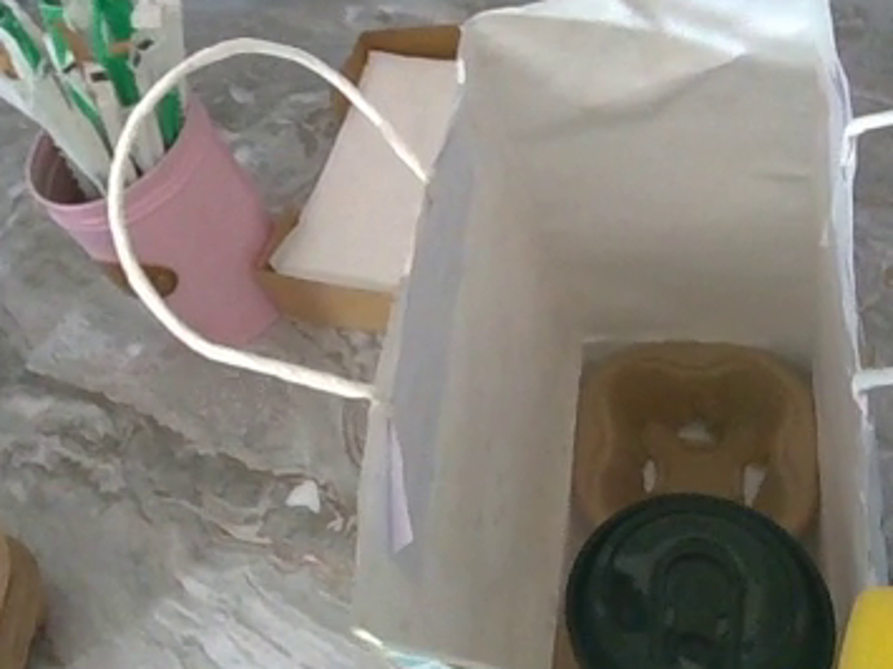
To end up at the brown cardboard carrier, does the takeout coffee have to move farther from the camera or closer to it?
farther
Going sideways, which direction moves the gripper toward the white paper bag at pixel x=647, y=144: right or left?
right
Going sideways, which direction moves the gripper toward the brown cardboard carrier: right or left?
right
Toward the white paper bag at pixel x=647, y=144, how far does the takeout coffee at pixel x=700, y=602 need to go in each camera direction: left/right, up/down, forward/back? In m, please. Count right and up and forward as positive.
[-0.007, 0.158, 0.040]
